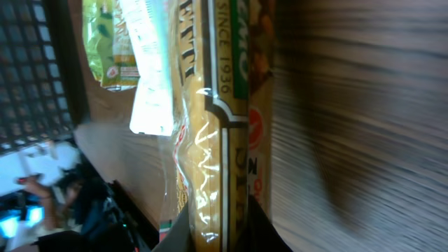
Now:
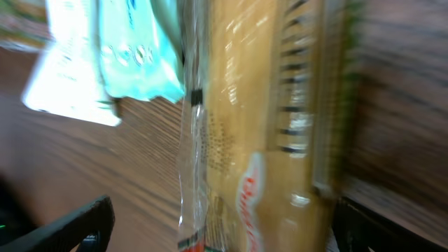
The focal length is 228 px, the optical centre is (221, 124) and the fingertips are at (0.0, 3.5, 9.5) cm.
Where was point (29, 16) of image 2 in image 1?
[123, 64]
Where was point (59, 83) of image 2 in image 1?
[148, 109]
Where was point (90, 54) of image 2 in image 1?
[165, 83]
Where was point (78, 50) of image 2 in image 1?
[156, 81]
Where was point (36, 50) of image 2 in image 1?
[132, 86]
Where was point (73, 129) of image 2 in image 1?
[162, 144]
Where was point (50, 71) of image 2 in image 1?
[141, 101]
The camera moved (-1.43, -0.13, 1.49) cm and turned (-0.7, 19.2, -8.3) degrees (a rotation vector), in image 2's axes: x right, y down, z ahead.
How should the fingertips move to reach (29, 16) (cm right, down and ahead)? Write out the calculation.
Match in image 1: (123, 64)
Lens distortion: small
Corrected for the turn = (123, 64) rotated by (0.7, -19.2, 8.3) degrees = (26, 23)
Disparity in y = 23 - 16 = 7 px, too small to triangulate
Depth by eye ~ 18.9 cm
Right of the camera ~ -16.2 cm
Down from the camera ~ -9.1 cm
Offset = (right, down, depth) - fingertips = (-16.2, -9.1, 18.9) - (0.0, 3.5, 9.5) = (-16.2, -12.6, 9.4) cm
Would closing now pinch that exact spot? no
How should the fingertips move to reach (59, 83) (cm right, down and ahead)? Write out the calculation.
Match in image 1: (148, 109)
Lens distortion: small
Corrected for the turn = (148, 109) rotated by (0.7, -19.2, 8.3) degrees = (54, 84)
Disparity in x = 54 - 59 = -5 px, too small to triangulate
Depth by eye ~ 18.1 cm
Right of the camera ~ -13.1 cm
Down from the camera ~ -3.3 cm
Offset = (right, down, depth) - fingertips = (-13.1, -3.3, 18.1) - (0.0, 3.5, 9.5) = (-13.1, -6.8, 8.6) cm
Would closing now pinch that exact spot? no
